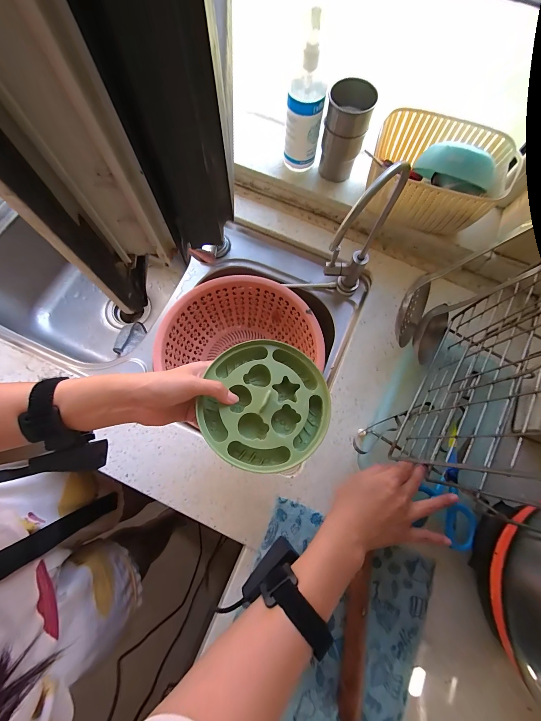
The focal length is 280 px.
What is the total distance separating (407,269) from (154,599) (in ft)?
3.97

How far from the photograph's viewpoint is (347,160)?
1.619 feet

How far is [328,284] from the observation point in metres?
0.54

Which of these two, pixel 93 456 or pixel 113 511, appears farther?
pixel 113 511

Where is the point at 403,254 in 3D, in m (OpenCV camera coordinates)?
(0.266, -0.212, 0.556)

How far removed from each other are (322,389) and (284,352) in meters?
0.07

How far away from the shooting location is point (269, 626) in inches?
9.59

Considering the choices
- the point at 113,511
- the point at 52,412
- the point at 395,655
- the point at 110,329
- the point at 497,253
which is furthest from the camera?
the point at 110,329

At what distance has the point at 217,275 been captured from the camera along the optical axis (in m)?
0.55

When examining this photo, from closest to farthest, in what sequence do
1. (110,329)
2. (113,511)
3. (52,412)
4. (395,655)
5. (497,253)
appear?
1. (52,412)
2. (395,655)
3. (497,253)
4. (113,511)
5. (110,329)

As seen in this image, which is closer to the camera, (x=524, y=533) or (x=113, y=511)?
(x=524, y=533)

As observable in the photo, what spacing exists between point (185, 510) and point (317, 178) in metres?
0.62

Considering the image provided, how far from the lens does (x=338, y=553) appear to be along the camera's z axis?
0.28 m

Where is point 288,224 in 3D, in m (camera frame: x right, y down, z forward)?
(0.037, -0.280, 0.571)

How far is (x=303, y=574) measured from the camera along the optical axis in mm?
271

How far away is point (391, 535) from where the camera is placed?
32.1cm

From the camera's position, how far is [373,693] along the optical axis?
13.84 inches

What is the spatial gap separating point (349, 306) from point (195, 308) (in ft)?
1.00

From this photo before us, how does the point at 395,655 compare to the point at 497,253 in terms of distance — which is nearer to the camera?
the point at 395,655

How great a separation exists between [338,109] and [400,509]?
0.57 metres

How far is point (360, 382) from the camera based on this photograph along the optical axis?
0.47m

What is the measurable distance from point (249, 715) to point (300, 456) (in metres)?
0.19

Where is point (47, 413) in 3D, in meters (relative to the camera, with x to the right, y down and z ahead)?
(-0.217, 0.052, 0.272)
